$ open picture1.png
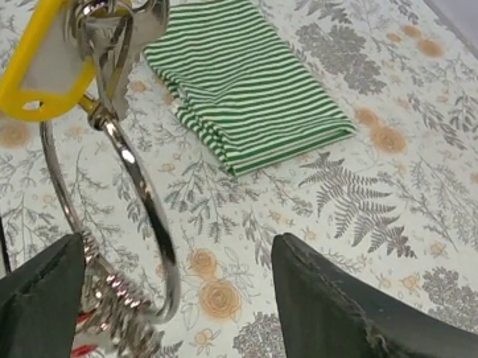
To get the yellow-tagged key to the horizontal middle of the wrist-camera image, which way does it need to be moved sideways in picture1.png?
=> right
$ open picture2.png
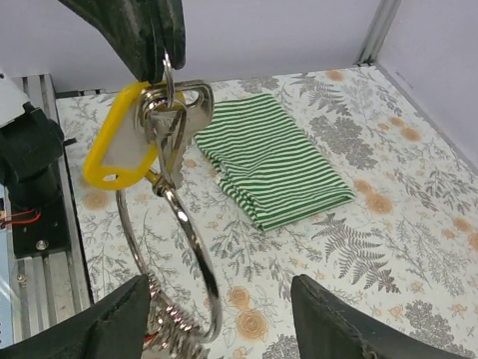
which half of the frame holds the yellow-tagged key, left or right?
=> left
